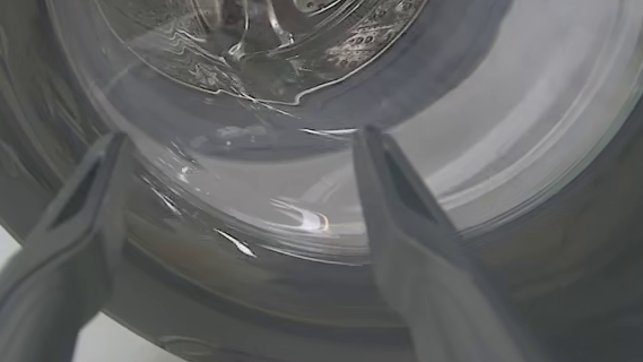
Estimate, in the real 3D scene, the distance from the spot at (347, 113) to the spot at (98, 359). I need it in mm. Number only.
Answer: 329
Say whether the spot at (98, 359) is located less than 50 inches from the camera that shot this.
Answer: yes
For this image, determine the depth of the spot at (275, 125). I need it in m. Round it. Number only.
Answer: 0.44
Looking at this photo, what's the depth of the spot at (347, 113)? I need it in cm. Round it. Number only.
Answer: 45
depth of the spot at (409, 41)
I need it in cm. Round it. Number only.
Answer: 44
